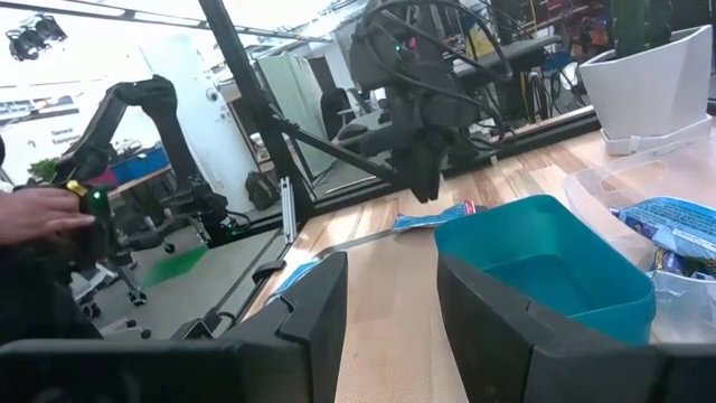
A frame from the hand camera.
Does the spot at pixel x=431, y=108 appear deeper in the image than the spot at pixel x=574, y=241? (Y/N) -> Y.
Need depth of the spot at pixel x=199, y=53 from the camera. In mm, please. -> 3512 millimeters.
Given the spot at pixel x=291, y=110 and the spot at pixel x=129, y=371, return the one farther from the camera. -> The spot at pixel x=291, y=110.
